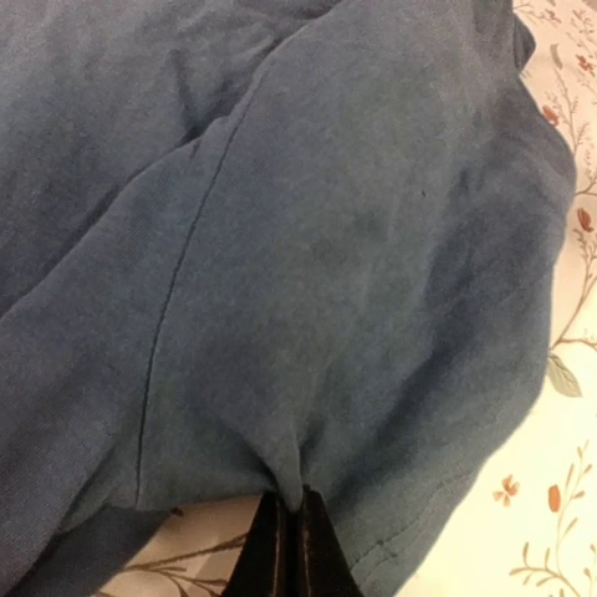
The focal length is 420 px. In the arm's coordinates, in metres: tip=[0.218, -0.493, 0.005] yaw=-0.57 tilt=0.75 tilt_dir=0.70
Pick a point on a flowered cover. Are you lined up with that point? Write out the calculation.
Flowered cover: at (550, 522)
Where the gripper would land, going straight down: (288, 505)
Offset right in the picture ≈ 0.096 m
Offset up in the picture ≈ -0.023 m
Picture right, in the arm's axes = (cos(yaw), sin(yaw)) = (cos(-0.57), sin(-0.57)) = (0.842, -0.540)
Picture up, in the arm's axes = (-sin(yaw), cos(yaw)) = (0.540, 0.842)
Move = offset right * picture right + offset up * picture up = 0.096 * (0.842, -0.540) + (-0.023) * (0.540, 0.842) = (0.068, -0.071) m
Goal = tip + move = (0.218, -0.493) + (0.068, -0.071) = (0.286, -0.564) m
Length of the move = sqrt(0.068^2 + (-0.071)^2) = 0.098 m
Lined up (within 0.02 m)? 0.098 >= 0.02, so no
